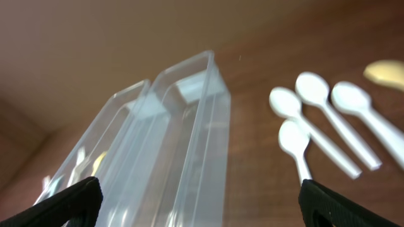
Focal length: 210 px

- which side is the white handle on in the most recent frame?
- Right.
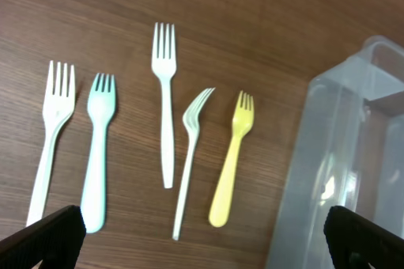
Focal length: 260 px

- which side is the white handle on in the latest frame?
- Left.
